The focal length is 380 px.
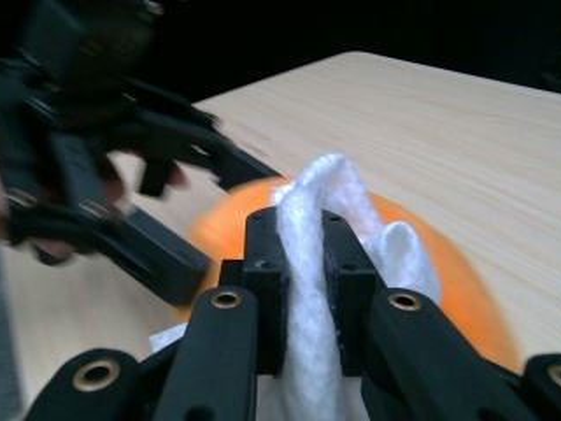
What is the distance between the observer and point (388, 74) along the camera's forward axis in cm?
57.2

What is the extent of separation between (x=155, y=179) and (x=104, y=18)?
0.080 meters

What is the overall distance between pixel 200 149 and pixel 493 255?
0.212 metres

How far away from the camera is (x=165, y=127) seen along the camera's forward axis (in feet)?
0.625

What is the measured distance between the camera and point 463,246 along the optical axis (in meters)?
0.281

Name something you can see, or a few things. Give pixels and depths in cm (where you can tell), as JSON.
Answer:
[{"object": "ball", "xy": [461, 281]}, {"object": "wipe", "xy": [316, 255], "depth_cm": 8.8}]

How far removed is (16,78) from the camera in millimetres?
144

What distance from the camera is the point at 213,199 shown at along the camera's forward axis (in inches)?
13.96

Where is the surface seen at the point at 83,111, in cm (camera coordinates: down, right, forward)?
(-4.3, -8.6, 15.9)

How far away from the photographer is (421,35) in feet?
4.618

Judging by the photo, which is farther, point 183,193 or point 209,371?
point 183,193

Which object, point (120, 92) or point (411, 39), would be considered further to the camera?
point (411, 39)

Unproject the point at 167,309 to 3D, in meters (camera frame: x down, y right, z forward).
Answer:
(0.067, -0.077, 0.252)

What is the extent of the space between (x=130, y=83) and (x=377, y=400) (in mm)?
191

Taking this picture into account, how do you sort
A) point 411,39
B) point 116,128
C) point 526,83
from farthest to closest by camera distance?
1. point 526,83
2. point 411,39
3. point 116,128

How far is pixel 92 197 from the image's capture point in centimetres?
12.7

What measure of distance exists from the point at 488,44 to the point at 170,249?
5.488 feet

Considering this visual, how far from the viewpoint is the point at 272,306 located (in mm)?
77
